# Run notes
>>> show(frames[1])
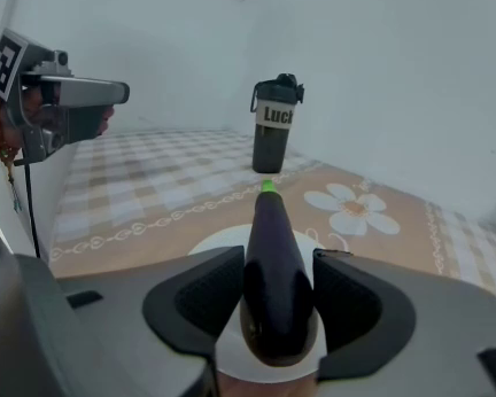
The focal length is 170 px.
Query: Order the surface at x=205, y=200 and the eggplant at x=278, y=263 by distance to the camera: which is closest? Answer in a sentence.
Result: The nearer to the camera, of the surface at x=205, y=200 and the eggplant at x=278, y=263, is the eggplant at x=278, y=263.
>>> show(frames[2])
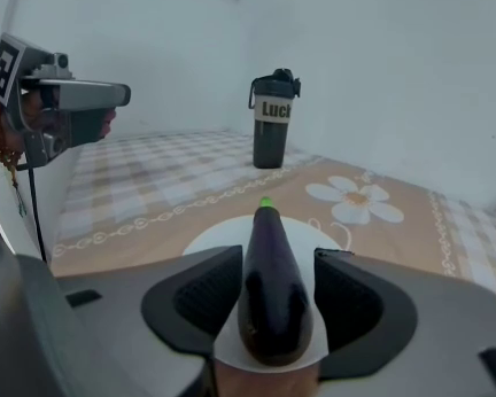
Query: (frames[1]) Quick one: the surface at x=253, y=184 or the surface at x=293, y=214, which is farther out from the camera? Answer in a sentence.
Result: Of the surface at x=293, y=214 and the surface at x=253, y=184, the one sitting further away is the surface at x=253, y=184.
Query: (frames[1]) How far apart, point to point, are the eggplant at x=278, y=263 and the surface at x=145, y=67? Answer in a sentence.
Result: The real-world distance between the eggplant at x=278, y=263 and the surface at x=145, y=67 is approximately 0.766 metres.
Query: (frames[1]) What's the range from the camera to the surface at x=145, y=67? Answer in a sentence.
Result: The surface at x=145, y=67 is at a depth of 0.499 metres.
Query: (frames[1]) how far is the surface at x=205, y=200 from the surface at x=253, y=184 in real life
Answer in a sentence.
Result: Between the surface at x=253, y=184 and the surface at x=205, y=200, the distance is 0.103 metres.
